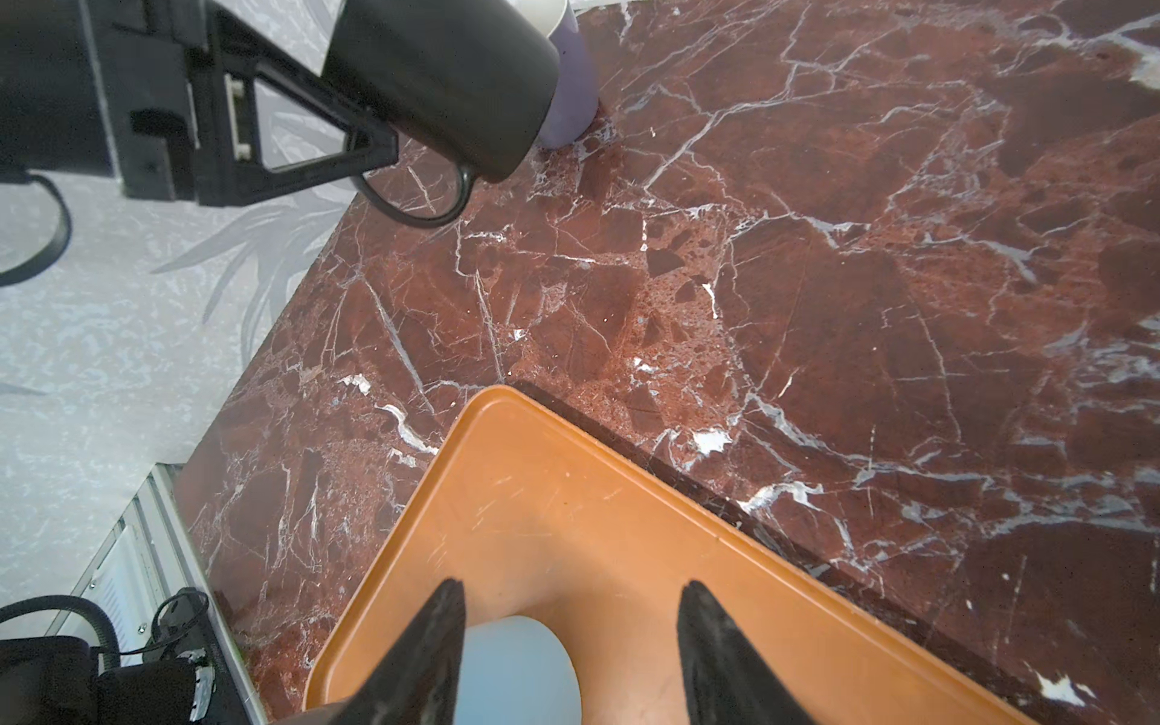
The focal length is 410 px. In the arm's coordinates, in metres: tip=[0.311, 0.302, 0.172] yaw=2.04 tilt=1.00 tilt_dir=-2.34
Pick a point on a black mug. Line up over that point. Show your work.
Black mug: pixel (440, 76)
Where the gripper would land: (692, 584)
Offset right in the picture ≈ -0.054 m
Offset up in the picture ≈ 0.201 m
Picture right, in the arm's axes = (cos(yaw), sin(yaw)) = (cos(2.04), sin(2.04)) = (-0.452, 0.892)
Picture up, in the arm's axes = (-sin(yaw), cos(yaw)) = (-0.892, -0.452)
Move = offset right × picture right + offset up × picture up = -0.054 × (-0.452, 0.892) + 0.201 × (-0.892, -0.452) = (-0.155, -0.139) m
New position = tip + move = (0.311, 0.302) + (-0.155, -0.139) = (0.156, 0.163) m
Distance to move = √((-0.155)² + (-0.139)²) = 0.208 m
Lined up before the move (within 0.02 m)? 0.208 ≥ 0.02, so no
